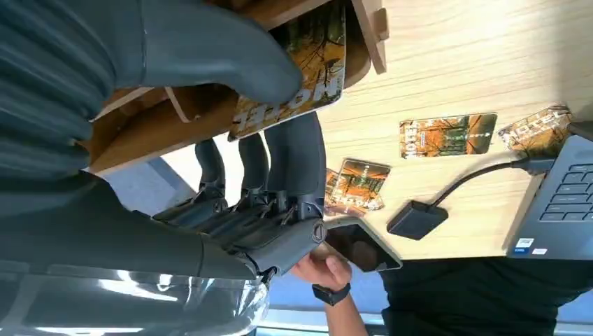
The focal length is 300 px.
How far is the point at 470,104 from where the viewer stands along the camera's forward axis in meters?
0.32

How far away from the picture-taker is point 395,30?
26.7cm

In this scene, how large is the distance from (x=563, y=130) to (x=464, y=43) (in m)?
0.17

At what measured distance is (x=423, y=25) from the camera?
10.24 inches

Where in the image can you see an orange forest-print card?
[324, 61]

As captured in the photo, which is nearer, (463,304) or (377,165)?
(377,165)

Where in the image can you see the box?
(140, 140)

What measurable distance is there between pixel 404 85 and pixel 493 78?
0.08 metres

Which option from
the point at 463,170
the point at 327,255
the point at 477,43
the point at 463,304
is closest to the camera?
the point at 477,43

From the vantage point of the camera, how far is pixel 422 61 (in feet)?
0.95

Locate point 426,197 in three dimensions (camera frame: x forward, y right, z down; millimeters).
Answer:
(466, 200, 41)

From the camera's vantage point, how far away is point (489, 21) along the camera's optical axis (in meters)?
0.25

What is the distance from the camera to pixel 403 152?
0.39 m

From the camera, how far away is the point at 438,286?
3.092 ft

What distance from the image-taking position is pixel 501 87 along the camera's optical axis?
0.977 feet

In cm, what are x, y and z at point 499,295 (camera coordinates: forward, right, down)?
(90.4, 61.2, 37.7)

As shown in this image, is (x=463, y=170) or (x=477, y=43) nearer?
(x=477, y=43)

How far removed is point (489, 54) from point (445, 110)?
0.07 meters

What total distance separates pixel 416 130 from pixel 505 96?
0.09 metres
